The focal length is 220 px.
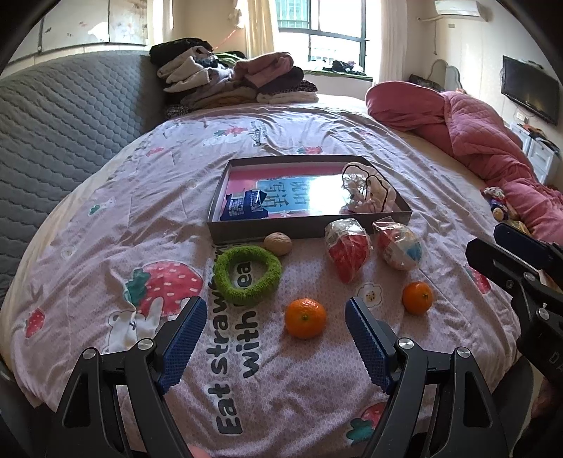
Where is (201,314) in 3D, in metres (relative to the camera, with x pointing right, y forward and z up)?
(-0.041, 0.107, -0.039)

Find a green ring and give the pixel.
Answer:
(248,269)

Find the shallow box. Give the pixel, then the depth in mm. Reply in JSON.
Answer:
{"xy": [309, 226], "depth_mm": 282}

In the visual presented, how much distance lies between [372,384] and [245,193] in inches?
12.00

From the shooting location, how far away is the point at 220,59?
4.117 feet

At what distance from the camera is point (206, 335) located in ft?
0.642

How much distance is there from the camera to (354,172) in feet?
1.099

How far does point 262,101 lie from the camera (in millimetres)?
1116

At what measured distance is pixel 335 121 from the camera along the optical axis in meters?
0.714

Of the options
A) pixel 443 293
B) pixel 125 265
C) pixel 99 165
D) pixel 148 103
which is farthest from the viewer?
pixel 148 103

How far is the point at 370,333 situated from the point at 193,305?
8.6cm

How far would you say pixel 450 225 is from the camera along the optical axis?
0.993ft

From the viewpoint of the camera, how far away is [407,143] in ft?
2.049

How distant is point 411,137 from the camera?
69.4 cm

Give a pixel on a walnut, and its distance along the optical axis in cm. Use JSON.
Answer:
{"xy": [278, 243], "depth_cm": 25.5}

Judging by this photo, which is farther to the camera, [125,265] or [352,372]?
[125,265]

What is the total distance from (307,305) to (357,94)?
319.4 centimetres

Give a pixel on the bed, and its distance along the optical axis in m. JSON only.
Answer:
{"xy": [105, 211], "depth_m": 0.349}

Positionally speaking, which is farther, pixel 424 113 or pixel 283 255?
pixel 424 113

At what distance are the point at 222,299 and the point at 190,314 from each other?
0.137m

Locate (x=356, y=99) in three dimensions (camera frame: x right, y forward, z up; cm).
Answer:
(61.6, 135.3, 110.4)
